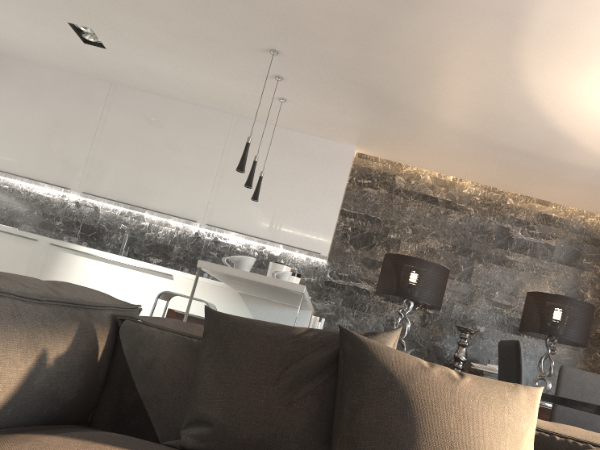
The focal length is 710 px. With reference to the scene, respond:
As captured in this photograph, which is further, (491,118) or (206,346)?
(491,118)

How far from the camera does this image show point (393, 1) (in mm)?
3669

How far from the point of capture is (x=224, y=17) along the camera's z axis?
14.6ft

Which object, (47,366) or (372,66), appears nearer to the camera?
(47,366)

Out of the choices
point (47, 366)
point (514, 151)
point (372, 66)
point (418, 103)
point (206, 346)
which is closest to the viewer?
point (47, 366)

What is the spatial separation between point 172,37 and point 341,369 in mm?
3987

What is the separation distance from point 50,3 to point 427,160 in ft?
10.5

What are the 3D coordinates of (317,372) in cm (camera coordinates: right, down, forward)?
(4, 32, 153)

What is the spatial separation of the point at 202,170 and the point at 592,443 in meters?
5.20

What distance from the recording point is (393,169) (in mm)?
6705

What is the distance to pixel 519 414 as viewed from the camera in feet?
4.83

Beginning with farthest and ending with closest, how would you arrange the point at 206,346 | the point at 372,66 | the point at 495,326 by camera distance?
the point at 495,326 → the point at 372,66 → the point at 206,346

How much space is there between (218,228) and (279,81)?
5.34 ft

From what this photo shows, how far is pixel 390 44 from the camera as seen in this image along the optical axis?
4171 millimetres

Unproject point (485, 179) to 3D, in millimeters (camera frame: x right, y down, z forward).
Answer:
(1667, -409, 6282)

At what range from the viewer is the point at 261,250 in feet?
21.6

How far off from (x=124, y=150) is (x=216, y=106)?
0.91 meters

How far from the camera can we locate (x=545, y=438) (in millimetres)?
1538

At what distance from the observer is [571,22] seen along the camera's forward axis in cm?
338

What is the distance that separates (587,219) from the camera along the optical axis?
6556 millimetres

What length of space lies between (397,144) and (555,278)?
2004 millimetres

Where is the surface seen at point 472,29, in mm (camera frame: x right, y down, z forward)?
(911, -1027, 3713)
